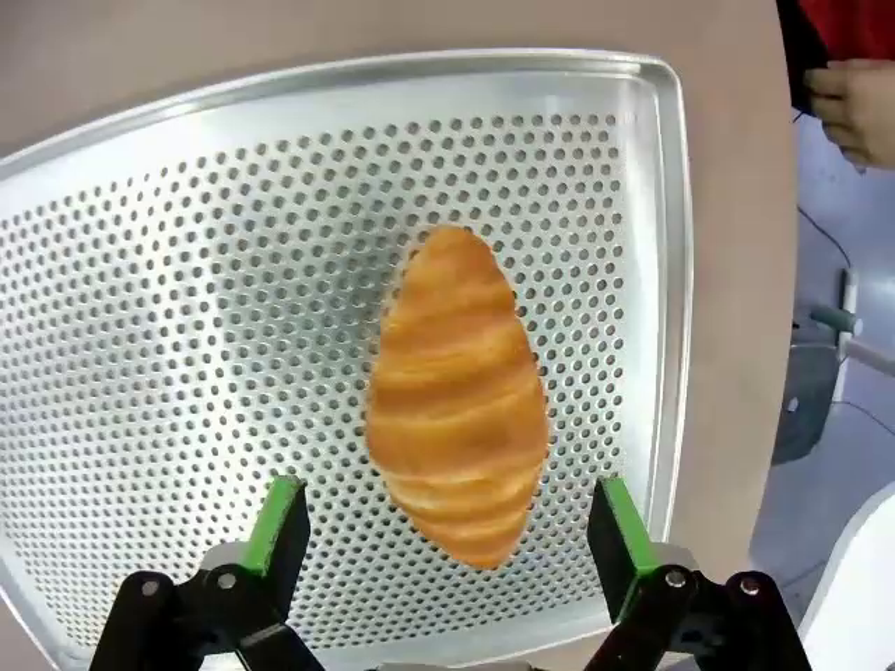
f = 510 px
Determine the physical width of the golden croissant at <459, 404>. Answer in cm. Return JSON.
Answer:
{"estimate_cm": 6.4}
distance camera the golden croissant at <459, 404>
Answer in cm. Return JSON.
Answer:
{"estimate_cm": 16.7}
